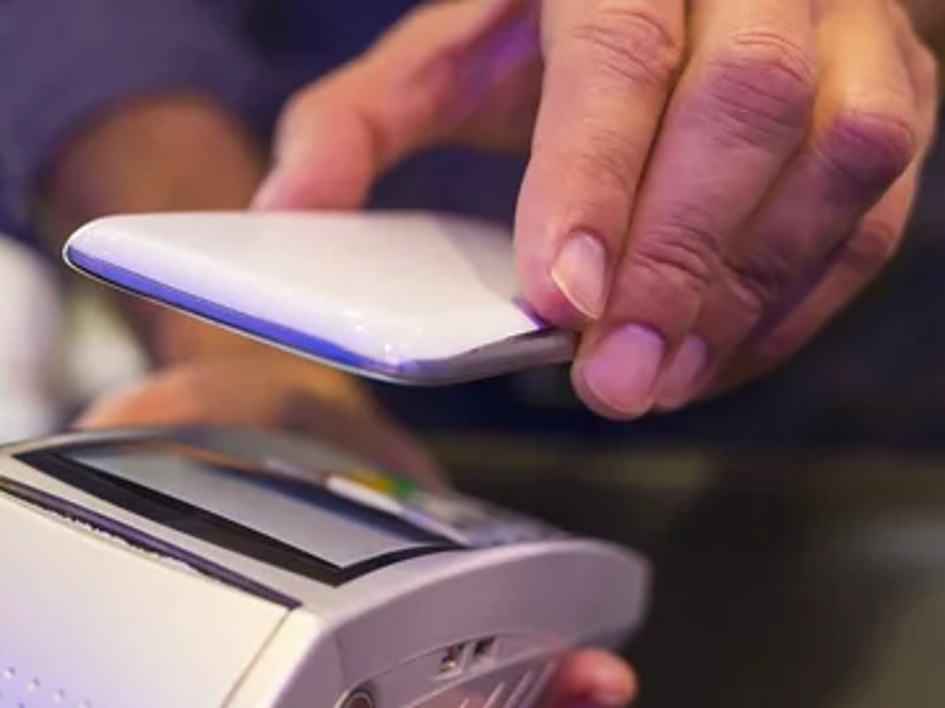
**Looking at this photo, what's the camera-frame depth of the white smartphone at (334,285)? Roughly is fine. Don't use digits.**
Fourteen inches

